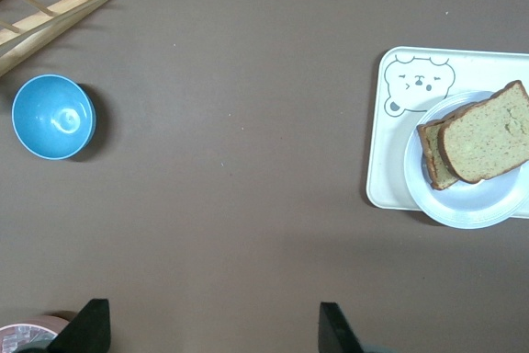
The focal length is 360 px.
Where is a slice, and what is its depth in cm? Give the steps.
Location: (490, 133)
Endpoints: (474, 103), (508, 171)
Span in the image = √((508 - 474)² + (171 - 103)²) = 76 px
Physical span ≈ 11.4 cm
Depth = focal length × physical span / span in the image = 360 × 11.4 / 76 = 54.0 cm
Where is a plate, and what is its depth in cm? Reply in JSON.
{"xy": [469, 203], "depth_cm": 60.0}
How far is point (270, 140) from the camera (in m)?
0.61
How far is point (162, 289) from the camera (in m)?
0.65
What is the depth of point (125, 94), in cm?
61.0
